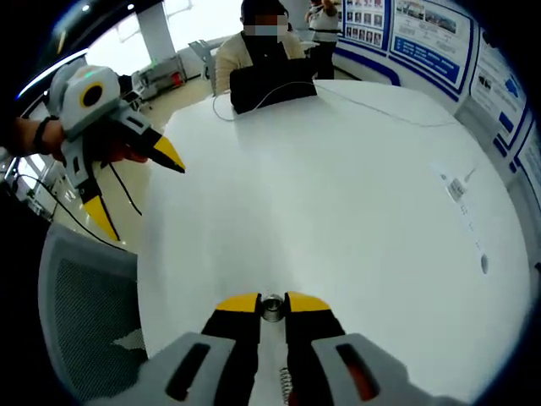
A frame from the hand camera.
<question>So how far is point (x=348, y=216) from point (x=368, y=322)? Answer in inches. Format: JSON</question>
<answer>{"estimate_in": 5.5}</answer>
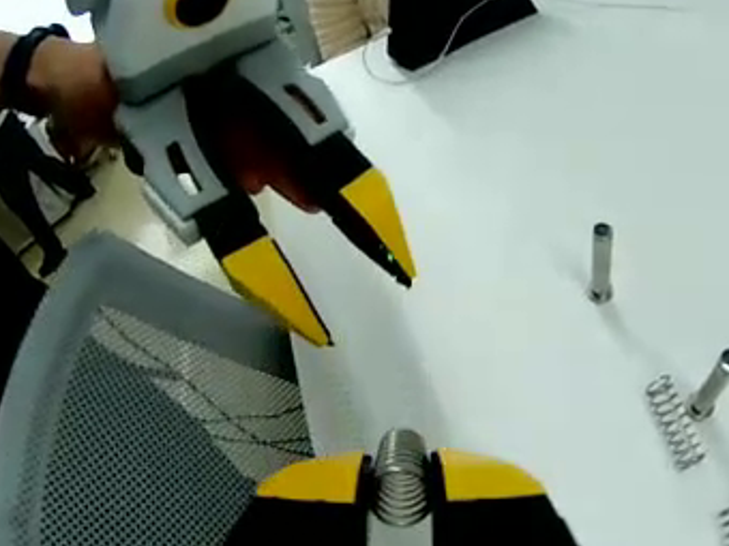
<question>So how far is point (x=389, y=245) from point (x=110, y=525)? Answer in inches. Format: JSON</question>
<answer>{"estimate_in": 8.0}</answer>
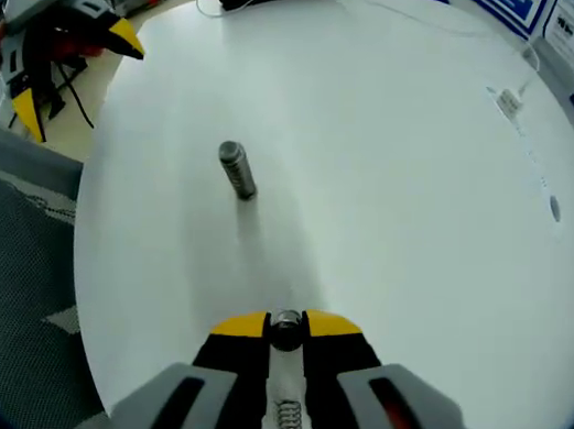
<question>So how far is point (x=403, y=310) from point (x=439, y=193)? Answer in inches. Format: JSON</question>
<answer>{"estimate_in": 4.1}</answer>
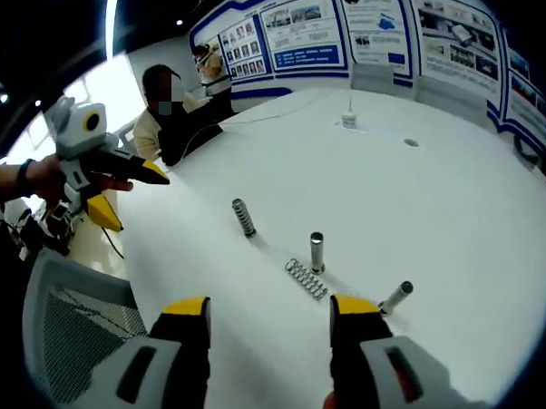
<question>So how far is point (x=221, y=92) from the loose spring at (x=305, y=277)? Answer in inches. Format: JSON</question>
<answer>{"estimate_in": 91.0}</answer>
